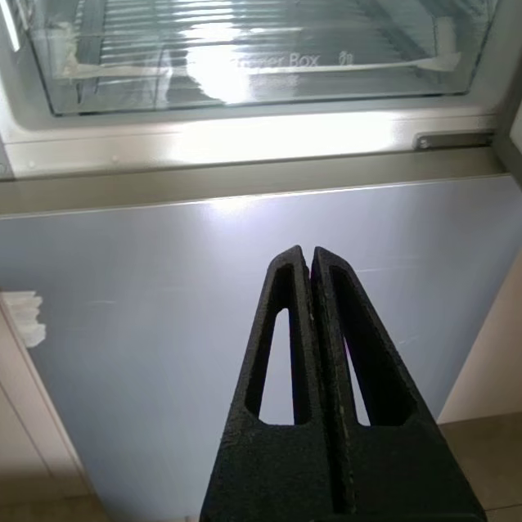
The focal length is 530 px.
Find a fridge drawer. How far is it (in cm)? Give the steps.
Location: (245, 60)
Edge pixels: (33, 50), (481, 50)
Apparent span = 481 - 33 = 448 px
True span ~ 44.1 cm
Depth = focal length * true span / apparent span = 530 * 44.1 / 448 = 52.2 cm
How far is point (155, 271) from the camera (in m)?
0.583
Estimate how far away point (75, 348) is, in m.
0.647
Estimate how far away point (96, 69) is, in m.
0.516
